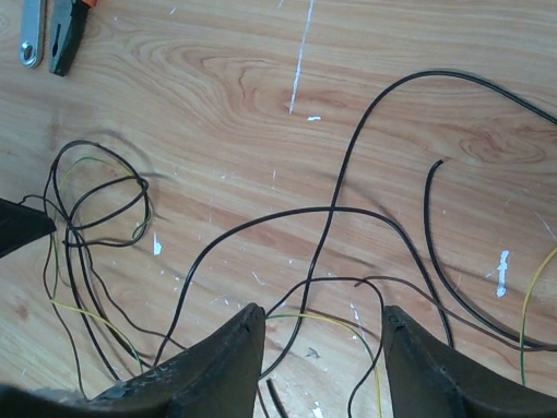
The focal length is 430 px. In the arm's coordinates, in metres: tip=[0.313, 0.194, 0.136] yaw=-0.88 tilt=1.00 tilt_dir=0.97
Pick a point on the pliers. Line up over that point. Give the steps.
Pliers: pixel (72, 22)
Where the gripper would land: (393, 304)
Gap right in the image ≈ -0.277 m
Gap up in the image ≈ 0.241 m
Image right, in the arm's axes = (cos(yaw), sin(yaw)) = (cos(-0.88), sin(-0.88)) = (0.637, -0.771)
Image up, in the arm's axes = (-sin(yaw), cos(yaw)) = (0.771, 0.637)
Move = gap right * image right + gap up * image up = -0.277 * (0.637, -0.771) + 0.241 * (0.771, 0.637) = (0.009, 0.367) m
Goal = tip + move = (0.313, 0.194) + (0.009, 0.367) = (0.322, 0.561) m
Distance to move = sqrt(0.009^2 + 0.367^2) = 0.367 m
Lined up before the move (within 0.02 m)? 0.367 >= 0.02, so no
